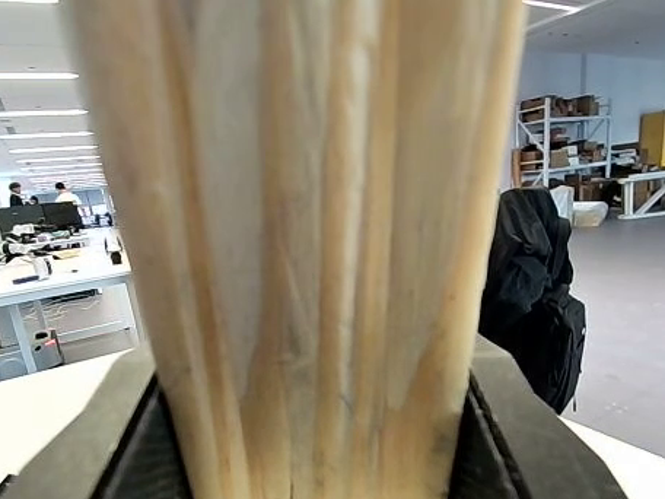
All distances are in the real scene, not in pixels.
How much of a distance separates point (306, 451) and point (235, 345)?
0.020 meters

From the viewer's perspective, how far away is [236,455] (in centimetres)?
6.5

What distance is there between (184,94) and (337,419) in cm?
4.6

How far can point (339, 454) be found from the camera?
2.47 inches

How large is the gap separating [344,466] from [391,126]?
0.047 meters

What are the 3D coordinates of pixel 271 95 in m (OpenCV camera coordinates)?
(-0.007, -0.017, 0.051)

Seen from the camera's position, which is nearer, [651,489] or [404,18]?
[404,18]

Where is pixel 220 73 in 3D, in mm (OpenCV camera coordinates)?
(-12, -19, 50)

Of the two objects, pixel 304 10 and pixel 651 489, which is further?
pixel 651 489

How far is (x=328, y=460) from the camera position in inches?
2.47

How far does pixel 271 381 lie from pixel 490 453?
0.030 meters

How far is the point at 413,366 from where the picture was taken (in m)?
0.061

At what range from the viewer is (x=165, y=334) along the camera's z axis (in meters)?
0.059

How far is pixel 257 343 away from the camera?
60 mm

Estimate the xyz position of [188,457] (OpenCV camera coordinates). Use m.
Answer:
(-0.023, 0.033, 0.067)

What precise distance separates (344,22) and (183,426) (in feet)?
0.189

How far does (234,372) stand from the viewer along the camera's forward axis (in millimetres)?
62

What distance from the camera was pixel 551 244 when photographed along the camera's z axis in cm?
122.7

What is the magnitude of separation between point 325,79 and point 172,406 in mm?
49

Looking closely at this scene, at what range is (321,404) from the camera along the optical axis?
6.2 centimetres

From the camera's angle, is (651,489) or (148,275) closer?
(148,275)
